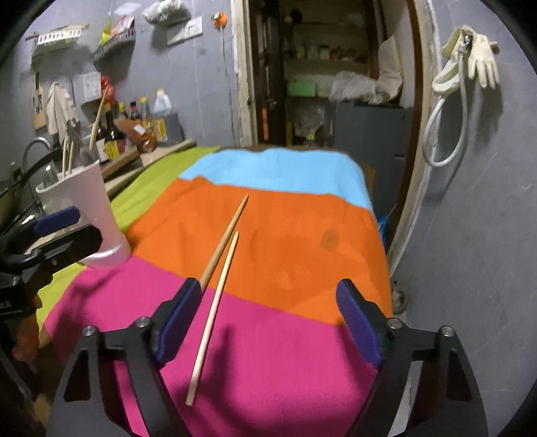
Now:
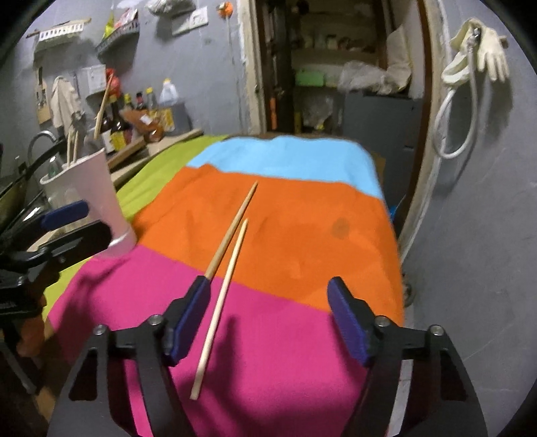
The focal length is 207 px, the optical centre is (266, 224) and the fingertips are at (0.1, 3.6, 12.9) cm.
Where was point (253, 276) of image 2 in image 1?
[244, 287]
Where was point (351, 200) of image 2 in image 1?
[340, 212]
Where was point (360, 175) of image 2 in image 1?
[349, 187]
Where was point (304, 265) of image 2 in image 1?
[294, 276]
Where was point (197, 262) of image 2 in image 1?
[190, 273]
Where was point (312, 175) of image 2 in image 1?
[302, 188]
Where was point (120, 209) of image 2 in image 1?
[114, 219]
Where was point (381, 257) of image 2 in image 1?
[369, 268]
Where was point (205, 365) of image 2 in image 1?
[199, 373]
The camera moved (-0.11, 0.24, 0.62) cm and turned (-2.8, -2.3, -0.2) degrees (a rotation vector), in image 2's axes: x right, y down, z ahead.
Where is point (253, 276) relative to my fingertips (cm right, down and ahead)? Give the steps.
In image 1: (244, 287)
Lens distortion: small
Corrected for the turn = (244, 287) rotated by (2.8, 2.3, 0.2) degrees = (252, 276)
Parallax in x = 252 - 253 = -1 px, too small to triangulate
Depth ≈ 18.2 cm
Right of the camera = (x - centre x) × depth / focal length = (253 - 266) × 18.2 / 207 = -1.1 cm
Down from the camera = (y - centre y) × depth / focal length = (276 - 224) × 18.2 / 207 = 4.6 cm
From the fingertips = (right, down, depth) - fingertips = (-1.1, 4.6, 18.2) - (0.1, 3.6, 12.9) = (-1.2, 1.0, 5.3) cm
Is that point where the fingertips would close? no
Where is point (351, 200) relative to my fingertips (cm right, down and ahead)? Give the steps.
In image 1: (340, 212)
Lens distortion: small
Corrected for the turn = (340, 212) rotated by (2.8, 2.3, 0.2) degrees = (350, 202)
Parallax in y = 202 - 200 = 2 px, too small to triangulate
Depth ≈ 25.2 cm
Right of the camera ≈ 11.1 cm
Down from the camera ≈ -3.1 cm
From the fingertips = (right, down, depth) - fingertips = (11.1, -3.1, 25.2) - (0.1, 3.6, 12.9) = (11.0, -6.7, 12.3) cm
Is that point where the fingertips would close? no
